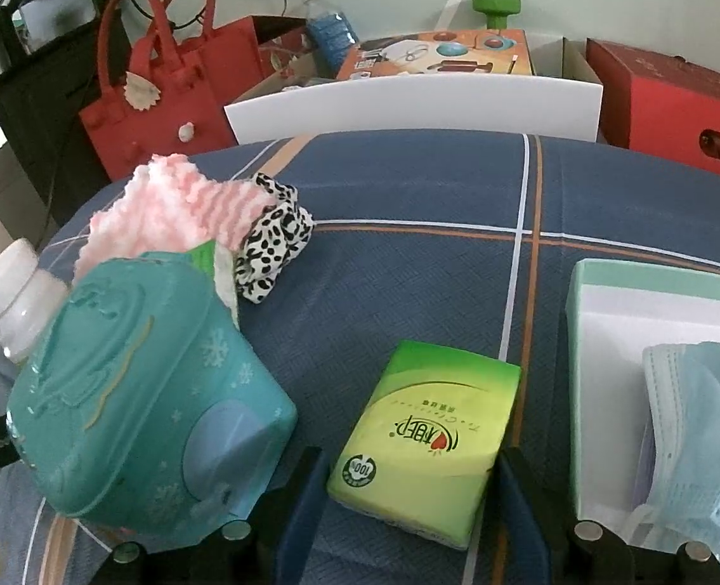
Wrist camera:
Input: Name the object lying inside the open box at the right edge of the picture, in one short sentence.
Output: It is a light blue disposable face mask.
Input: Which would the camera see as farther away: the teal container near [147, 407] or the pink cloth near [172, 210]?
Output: the pink cloth
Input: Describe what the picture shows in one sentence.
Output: A gripper reaches toward a green tissue pack on a table covered with a dark blue plaid cloth, with a teal snowflake-patterned container, a pink fluffy cloth and a box holding a face mask nearby, and red bags and boxes behind.
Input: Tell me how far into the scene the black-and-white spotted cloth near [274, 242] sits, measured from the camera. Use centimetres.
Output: 18.7 centimetres
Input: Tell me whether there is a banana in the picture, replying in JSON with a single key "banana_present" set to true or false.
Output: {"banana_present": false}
